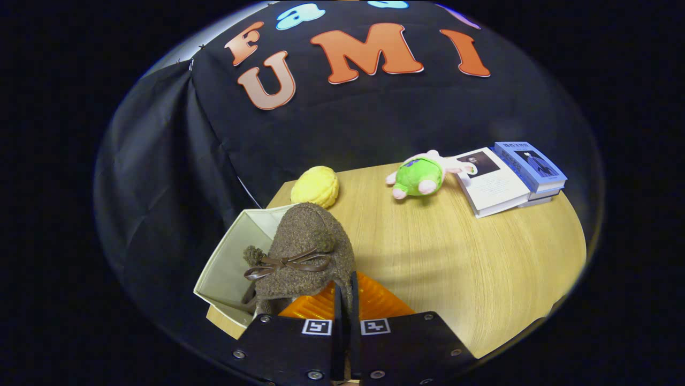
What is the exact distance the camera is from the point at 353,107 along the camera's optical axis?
577 millimetres

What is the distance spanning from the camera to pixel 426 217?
39.7 cm

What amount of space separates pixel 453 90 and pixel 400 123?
0.900ft

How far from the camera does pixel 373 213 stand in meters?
0.47

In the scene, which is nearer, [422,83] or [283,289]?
[283,289]

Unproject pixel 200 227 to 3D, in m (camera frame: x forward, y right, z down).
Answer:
(0.640, -0.739, 0.159)

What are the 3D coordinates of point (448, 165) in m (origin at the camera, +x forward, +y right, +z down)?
(0.377, 0.249, -0.098)

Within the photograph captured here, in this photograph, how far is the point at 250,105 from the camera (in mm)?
628

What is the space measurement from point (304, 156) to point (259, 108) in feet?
1.19

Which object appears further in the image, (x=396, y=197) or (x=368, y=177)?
(x=368, y=177)

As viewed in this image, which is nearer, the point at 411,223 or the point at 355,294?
the point at 355,294

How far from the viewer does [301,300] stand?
94 millimetres

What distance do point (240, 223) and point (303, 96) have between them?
588mm

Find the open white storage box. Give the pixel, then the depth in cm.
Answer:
(227, 262), 28.4 cm

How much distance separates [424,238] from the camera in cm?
35.5

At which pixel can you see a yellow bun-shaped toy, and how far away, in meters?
(316,186), 0.501 meters

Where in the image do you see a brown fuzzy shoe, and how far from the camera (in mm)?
(305, 252), 129 mm

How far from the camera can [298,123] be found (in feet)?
2.19

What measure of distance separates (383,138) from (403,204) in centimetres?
34.7

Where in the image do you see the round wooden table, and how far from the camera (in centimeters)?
[471,268], 25.8 centimeters

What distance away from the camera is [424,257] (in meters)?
0.32
